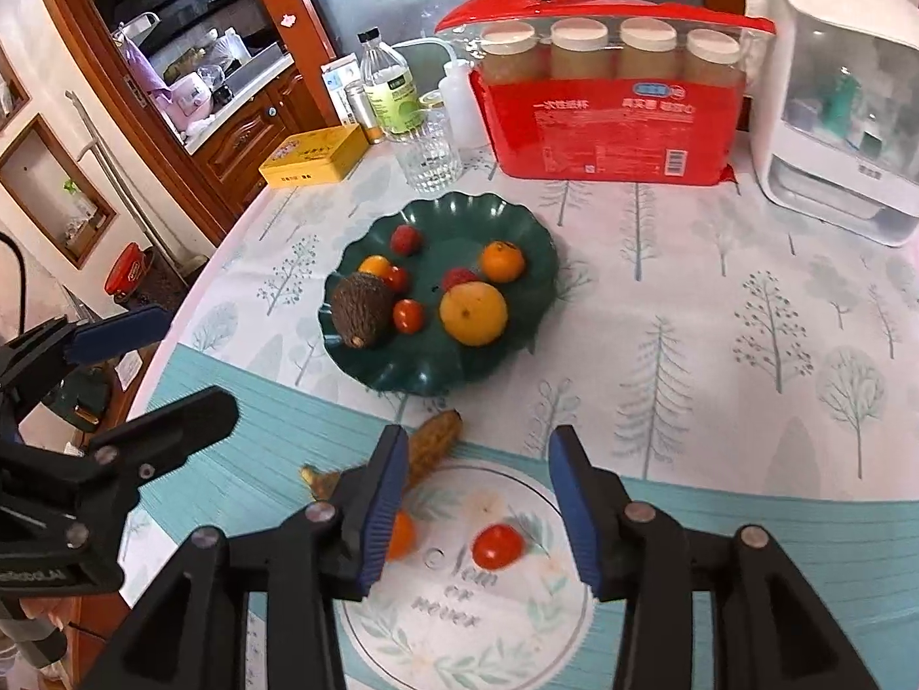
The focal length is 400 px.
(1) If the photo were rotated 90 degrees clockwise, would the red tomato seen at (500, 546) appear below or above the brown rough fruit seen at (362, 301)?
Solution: Below.
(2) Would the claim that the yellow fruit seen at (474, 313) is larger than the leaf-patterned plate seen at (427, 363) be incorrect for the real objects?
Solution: Yes.
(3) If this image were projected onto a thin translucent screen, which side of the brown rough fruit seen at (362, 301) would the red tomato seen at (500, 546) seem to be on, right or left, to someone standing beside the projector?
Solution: Right.
